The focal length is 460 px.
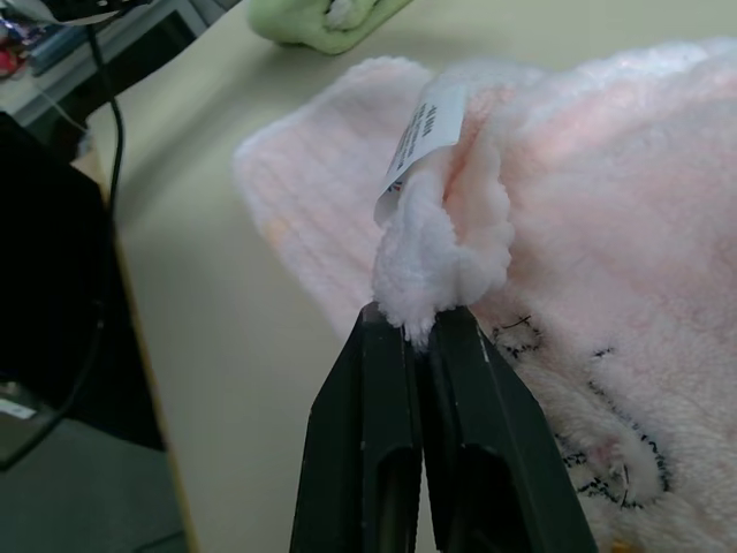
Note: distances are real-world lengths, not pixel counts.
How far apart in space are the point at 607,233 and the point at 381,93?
18.5 centimetres

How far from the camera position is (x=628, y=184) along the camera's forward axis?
106 millimetres

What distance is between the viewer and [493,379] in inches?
2.57

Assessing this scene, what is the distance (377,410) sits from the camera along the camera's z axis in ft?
0.203

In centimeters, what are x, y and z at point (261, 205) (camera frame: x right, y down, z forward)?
(-5.5, -3.7, 24.8)

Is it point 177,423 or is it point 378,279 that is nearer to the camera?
point 378,279

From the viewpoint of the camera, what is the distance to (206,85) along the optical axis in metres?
0.408

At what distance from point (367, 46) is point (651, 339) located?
0.284m

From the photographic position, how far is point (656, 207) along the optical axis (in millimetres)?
100

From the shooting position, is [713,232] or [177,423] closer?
[713,232]

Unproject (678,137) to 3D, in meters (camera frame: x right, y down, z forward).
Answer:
(0.075, -0.032, 0.107)

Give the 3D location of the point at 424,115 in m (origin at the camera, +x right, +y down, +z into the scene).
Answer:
(0.014, -0.036, 0.104)

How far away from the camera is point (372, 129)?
23.8 cm

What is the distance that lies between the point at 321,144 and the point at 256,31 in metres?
0.181

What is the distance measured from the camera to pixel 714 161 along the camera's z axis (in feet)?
0.327

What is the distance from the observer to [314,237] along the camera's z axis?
21.1 cm

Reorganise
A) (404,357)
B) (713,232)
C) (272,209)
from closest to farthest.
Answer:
(404,357) → (713,232) → (272,209)

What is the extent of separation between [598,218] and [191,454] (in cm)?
17.0

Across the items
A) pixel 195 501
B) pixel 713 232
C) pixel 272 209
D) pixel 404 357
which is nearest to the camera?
pixel 404 357

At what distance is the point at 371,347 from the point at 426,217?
0.025 m

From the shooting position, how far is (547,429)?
0.062m

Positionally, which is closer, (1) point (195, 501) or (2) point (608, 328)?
(2) point (608, 328)

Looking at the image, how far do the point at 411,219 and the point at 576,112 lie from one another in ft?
0.218
